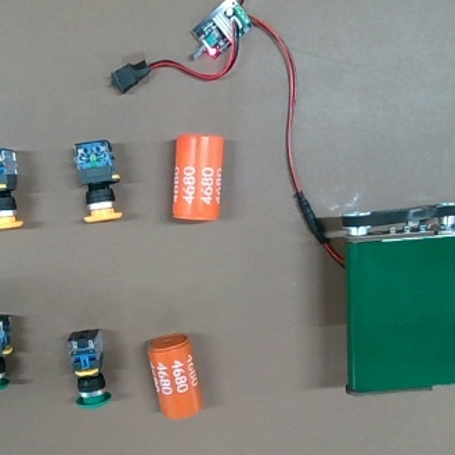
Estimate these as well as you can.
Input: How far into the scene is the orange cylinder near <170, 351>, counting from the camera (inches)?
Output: 21.5 in
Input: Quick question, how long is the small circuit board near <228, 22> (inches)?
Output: 2.2 in
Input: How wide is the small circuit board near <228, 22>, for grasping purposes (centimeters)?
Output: 3.5 cm
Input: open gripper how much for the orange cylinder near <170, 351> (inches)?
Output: 1.8 in
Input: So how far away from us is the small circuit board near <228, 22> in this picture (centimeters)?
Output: 51.4 cm
